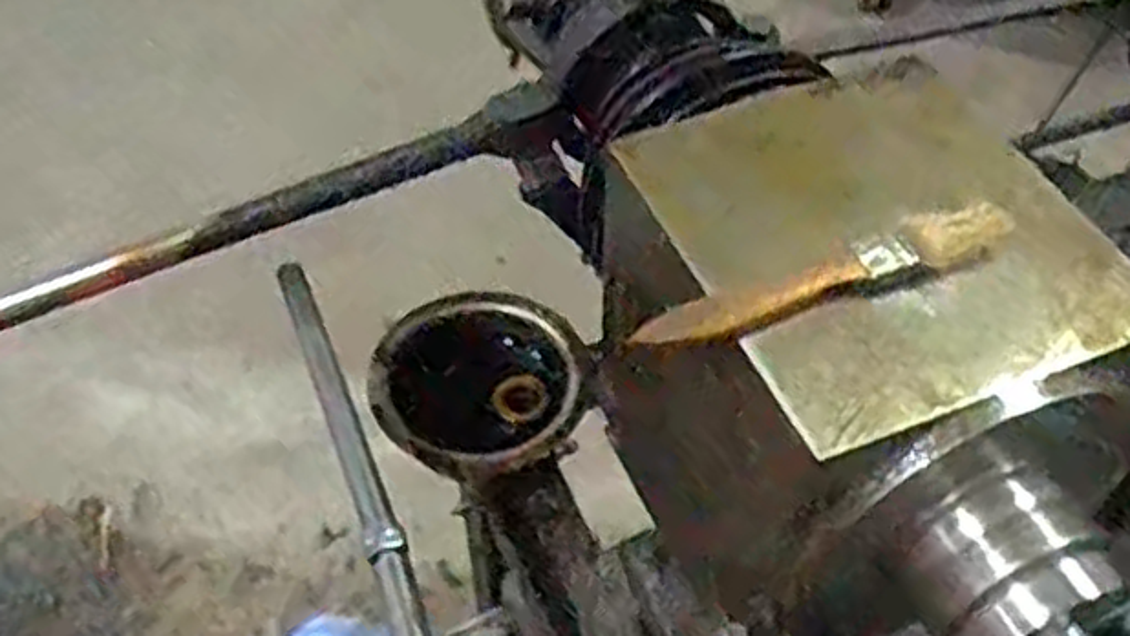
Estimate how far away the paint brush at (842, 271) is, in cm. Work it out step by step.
Edges: (626, 341), (1013, 222)
Physical size across the view ~ 14.6 cm
Size in pixels = sqrt((1013 - 626)**2 + (341 - 222)**2) = 405 px
Focal length ~ 1140 px
Distance = focal length * physical size / size in pixels = 1140 * 14.6 / 405 = 41.1 cm
